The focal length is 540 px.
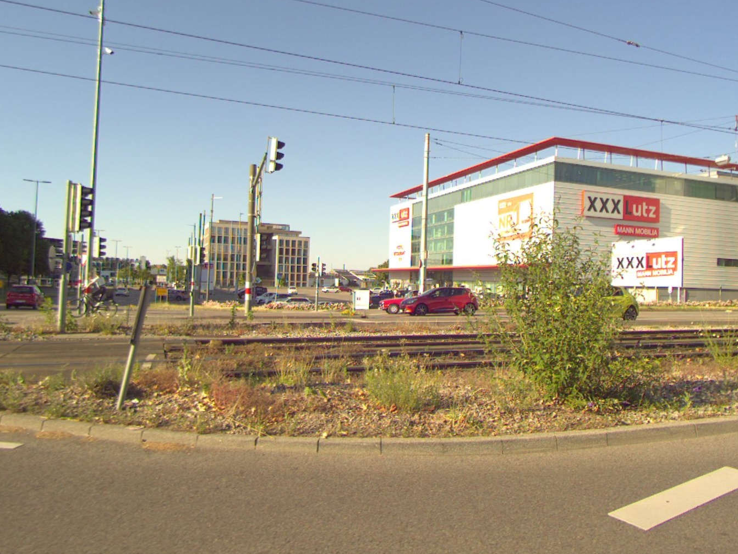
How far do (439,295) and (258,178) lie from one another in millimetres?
10658

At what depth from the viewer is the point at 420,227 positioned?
38143 mm

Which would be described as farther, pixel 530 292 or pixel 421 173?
pixel 421 173

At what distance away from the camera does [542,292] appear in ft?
18.4

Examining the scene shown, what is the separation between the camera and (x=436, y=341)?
1316 cm

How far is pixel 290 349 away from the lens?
1115 centimetres

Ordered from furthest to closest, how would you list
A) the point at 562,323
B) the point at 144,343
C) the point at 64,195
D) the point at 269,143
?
the point at 269,143 → the point at 64,195 → the point at 144,343 → the point at 562,323

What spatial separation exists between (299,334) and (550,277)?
349 inches

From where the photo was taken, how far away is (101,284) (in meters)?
21.5

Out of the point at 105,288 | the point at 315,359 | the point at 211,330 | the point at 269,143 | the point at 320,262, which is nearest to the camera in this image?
the point at 315,359

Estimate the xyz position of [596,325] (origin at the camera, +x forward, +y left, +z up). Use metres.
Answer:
(5.43, -2.28, -0.46)

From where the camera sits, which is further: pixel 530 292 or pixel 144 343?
pixel 144 343

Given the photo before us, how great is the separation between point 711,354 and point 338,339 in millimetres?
8041

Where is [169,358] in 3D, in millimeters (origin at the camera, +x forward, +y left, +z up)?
(9346, 3429, -1352)

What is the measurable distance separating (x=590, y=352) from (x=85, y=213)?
40.1ft

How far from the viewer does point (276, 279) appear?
43332 millimetres

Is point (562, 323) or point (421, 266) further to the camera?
point (421, 266)

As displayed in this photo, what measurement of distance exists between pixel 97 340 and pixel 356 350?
5507 millimetres

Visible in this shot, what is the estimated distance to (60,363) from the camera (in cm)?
850

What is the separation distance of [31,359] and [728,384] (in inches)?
399

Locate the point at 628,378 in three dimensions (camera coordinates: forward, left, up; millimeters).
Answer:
(5763, -2750, -1035)

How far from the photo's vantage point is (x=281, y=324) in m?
15.2

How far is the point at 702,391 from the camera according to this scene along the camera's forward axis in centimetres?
642
